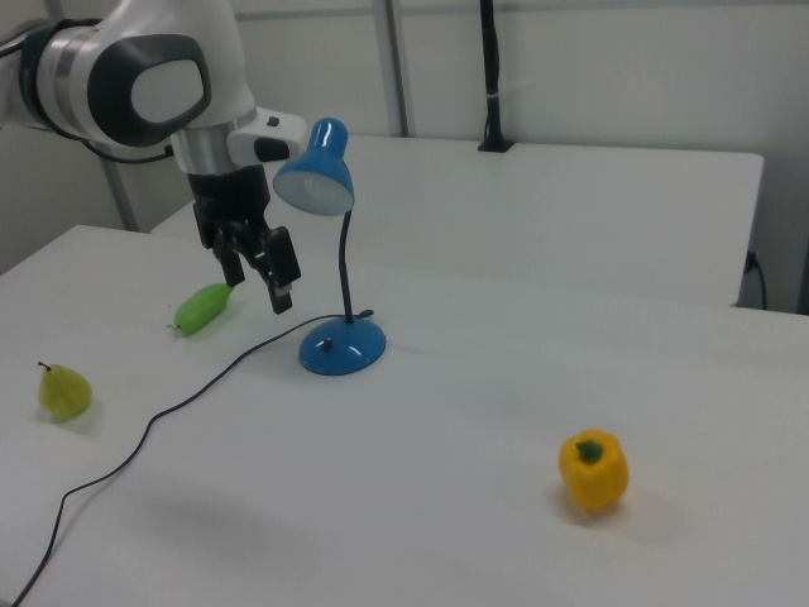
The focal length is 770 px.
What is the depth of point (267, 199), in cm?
78.8
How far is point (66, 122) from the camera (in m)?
0.646
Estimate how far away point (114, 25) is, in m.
0.624
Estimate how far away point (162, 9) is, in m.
0.639
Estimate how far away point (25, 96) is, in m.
0.658
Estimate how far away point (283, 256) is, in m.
0.776
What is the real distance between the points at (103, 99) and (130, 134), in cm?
3.6
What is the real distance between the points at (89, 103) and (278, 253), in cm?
23.5
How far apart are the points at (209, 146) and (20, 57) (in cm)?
16.9
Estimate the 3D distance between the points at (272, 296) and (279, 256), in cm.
5.9
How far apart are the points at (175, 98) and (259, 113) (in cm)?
12.1
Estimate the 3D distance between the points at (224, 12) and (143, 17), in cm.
7.7
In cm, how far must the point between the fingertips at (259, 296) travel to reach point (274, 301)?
5.4
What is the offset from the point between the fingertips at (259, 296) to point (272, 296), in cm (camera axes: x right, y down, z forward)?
2.3, 0.0, -5.1
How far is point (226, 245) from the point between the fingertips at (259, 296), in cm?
6.7
